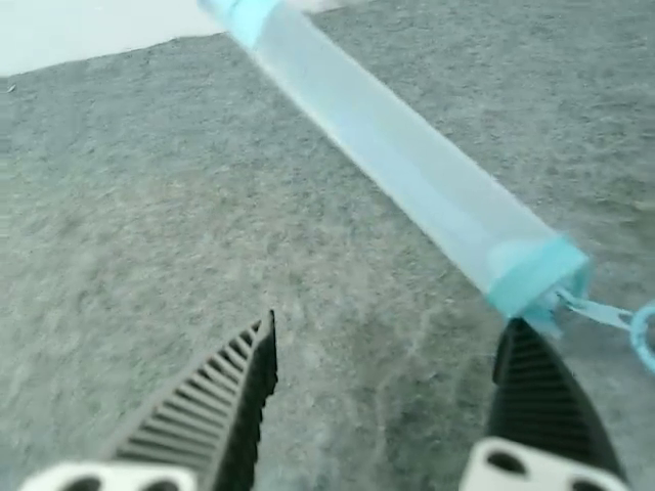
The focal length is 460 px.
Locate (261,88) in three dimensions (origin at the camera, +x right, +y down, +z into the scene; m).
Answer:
(-0.043, -0.107, 0.309)

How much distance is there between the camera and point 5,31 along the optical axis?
13.94 inches

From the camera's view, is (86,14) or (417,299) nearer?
(417,299)

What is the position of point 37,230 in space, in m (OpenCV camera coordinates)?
(-0.168, -0.011, 0.269)

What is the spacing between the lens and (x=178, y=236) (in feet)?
0.822

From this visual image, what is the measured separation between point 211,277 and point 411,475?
0.129 meters

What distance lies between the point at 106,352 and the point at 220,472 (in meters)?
0.168

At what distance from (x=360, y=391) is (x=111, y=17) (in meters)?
0.348

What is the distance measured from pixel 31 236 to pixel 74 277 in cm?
4.7

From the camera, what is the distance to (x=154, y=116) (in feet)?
1.009

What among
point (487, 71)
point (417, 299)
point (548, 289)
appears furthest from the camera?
point (487, 71)

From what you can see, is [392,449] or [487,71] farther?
[487,71]

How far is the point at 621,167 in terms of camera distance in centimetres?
22.6

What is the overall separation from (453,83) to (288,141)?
0.353 feet

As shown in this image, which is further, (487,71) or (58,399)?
(487,71)

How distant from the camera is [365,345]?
20.4 cm

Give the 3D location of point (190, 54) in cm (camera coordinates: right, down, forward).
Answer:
(-10.0, -14.4, 34.3)

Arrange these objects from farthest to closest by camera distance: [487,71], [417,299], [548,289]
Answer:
[487,71], [417,299], [548,289]

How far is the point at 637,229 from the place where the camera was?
0.687 ft

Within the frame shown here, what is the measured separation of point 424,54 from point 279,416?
240mm

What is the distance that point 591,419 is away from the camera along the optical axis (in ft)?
0.277

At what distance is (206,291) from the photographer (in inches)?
9.04

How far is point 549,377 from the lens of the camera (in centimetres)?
9.8
